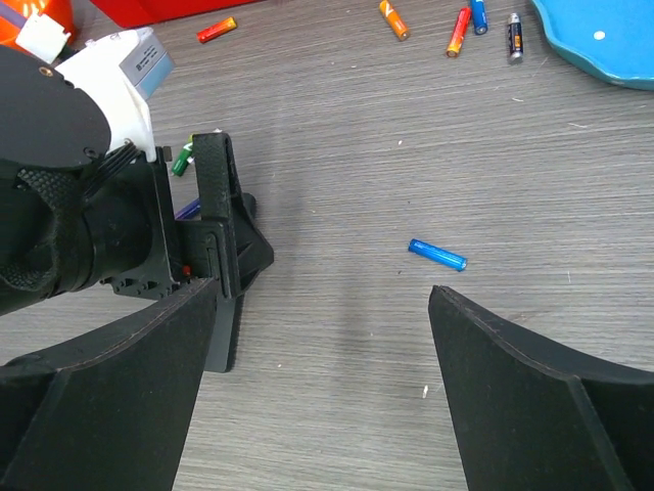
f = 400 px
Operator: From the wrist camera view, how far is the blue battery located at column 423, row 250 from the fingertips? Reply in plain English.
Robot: Right now, the blue battery located at column 423, row 250 is 0.163 metres from the gripper tips.
